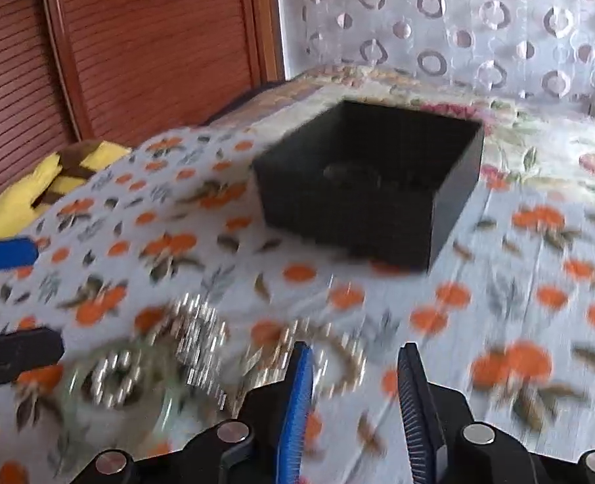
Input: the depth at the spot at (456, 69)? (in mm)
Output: 1846
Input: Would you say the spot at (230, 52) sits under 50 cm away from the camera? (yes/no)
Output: No.
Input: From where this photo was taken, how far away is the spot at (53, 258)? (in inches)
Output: 12.5
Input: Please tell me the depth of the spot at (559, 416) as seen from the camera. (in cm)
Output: 15.0
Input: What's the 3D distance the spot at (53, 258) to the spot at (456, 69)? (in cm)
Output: 205.1
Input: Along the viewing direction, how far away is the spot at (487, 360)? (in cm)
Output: 18.5
